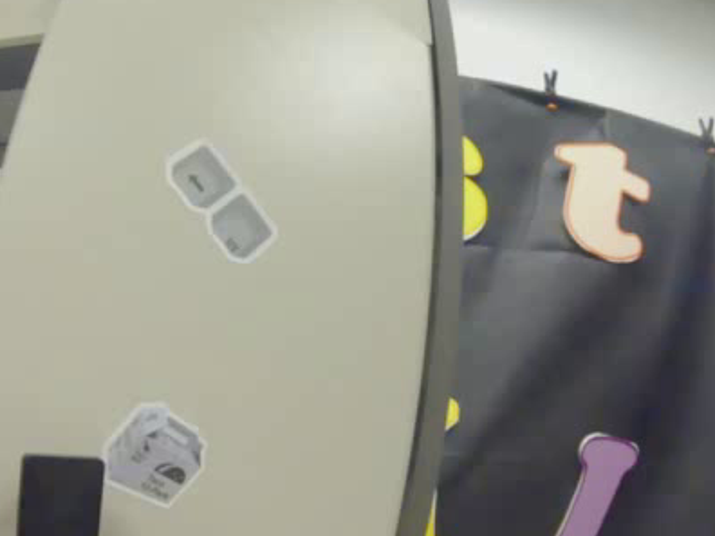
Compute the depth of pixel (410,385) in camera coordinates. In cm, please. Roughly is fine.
~34 cm
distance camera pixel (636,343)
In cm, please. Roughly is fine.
~95 cm
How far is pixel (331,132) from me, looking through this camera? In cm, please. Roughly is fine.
~37 cm
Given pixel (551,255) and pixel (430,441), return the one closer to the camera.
pixel (430,441)
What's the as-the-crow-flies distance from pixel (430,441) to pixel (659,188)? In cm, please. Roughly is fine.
~95 cm
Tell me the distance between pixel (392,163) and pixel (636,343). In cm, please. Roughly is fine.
~77 cm
